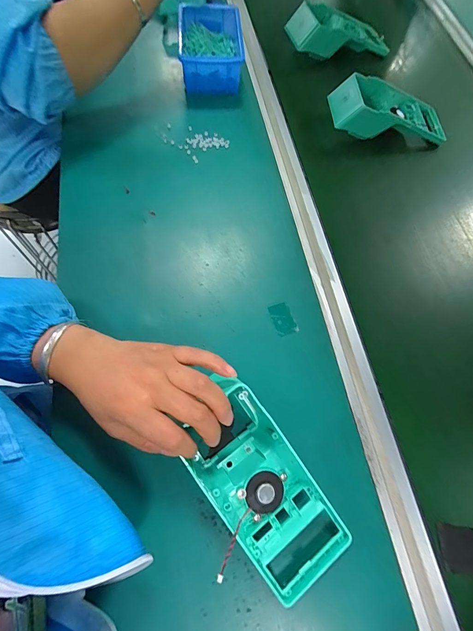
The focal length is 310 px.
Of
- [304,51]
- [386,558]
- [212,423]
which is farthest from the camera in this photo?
[304,51]

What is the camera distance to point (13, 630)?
0.595 ft

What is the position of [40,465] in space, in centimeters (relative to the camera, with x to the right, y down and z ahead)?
(-12.8, 9.8, 20.0)

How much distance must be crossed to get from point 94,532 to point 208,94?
575mm

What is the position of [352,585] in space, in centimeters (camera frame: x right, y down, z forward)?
(10.1, 23.4, 26.7)

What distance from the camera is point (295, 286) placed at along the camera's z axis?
378 mm

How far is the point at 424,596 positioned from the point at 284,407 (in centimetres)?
19.7

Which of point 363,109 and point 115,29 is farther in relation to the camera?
point 363,109

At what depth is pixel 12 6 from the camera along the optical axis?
337 mm

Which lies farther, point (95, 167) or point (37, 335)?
point (95, 167)

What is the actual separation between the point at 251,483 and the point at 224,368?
104 millimetres

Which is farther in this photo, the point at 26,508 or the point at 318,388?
the point at 318,388

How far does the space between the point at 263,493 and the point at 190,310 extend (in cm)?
20.0

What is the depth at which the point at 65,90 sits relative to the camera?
39.2cm

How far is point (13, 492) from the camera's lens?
0.186 m

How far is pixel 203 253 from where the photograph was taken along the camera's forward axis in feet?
1.285

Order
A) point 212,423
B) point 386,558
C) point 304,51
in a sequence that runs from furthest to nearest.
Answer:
point 304,51 > point 386,558 > point 212,423

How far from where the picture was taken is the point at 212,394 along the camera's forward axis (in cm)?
24.5

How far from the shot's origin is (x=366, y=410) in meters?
0.333

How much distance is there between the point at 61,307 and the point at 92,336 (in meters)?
0.056

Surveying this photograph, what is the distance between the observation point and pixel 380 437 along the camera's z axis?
1.063ft

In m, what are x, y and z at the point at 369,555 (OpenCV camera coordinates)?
(0.119, 0.216, 0.278)

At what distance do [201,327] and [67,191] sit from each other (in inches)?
10.55
